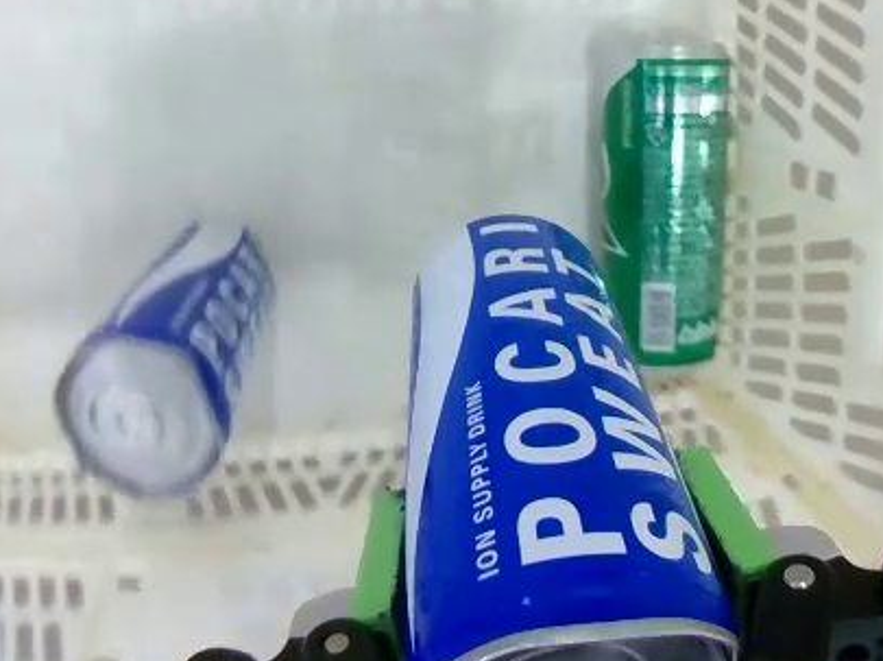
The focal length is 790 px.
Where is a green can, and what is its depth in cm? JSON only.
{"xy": [670, 208], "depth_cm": 31.0}
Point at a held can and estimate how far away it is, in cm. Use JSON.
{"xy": [543, 454], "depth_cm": 11.5}
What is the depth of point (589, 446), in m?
0.116
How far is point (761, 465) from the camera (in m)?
0.298
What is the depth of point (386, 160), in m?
0.328
